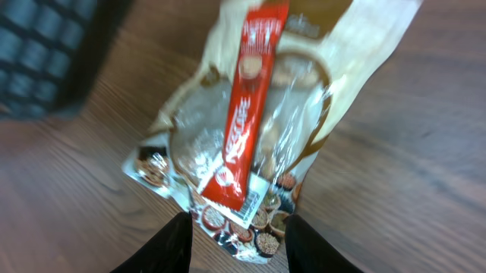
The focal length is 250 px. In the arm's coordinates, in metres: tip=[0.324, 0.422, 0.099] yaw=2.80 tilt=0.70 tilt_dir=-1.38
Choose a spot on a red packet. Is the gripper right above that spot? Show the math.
Red packet: pixel (225, 189)
Where the gripper would land: (292, 202)
Offset right in the picture ≈ -0.044 m
Offset up in the picture ≈ 0.009 m
Picture right, in the arm's axes = (cos(yaw), sin(yaw)) = (cos(2.80), sin(2.80)) = (-0.942, 0.335)
Picture up, in the arm's axes = (-sin(yaw), cos(yaw)) = (-0.335, -0.942)
Move = offset right × picture right + offset up × picture up = -0.044 × (-0.942, 0.335) + 0.009 × (-0.335, -0.942) = (0.038, -0.023) m
Target = tip + move = (0.324, 0.422) + (0.038, -0.023) = (0.362, 0.399) m
Distance to move = √(0.038² + (-0.023)²) = 0.044 m
Lined up (within 0.02 m)? 0.044 ≥ 0.02, so no
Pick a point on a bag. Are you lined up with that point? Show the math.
Bag: pixel (343, 33)
Where the gripper would land: (292, 202)
Offset right in the picture ≈ 0.041 m
Offset up in the picture ≈ 0.123 m
Picture right, in the arm's axes = (cos(yaw), sin(yaw)) = (cos(2.80), sin(2.80)) = (-0.942, 0.335)
Picture up, in the arm's axes = (-sin(yaw), cos(yaw)) = (-0.335, -0.942)
Move = offset right × picture right + offset up × picture up = 0.041 × (-0.942, 0.335) + 0.123 × (-0.335, -0.942) = (-0.080, -0.102) m
Target = tip + move = (0.324, 0.422) + (-0.080, -0.102) = (0.244, 0.320) m
Distance to move = √((-0.080)² + (-0.102)²) = 0.130 m
Lined up (within 0.02 m)? 0.130 ≥ 0.02, so no
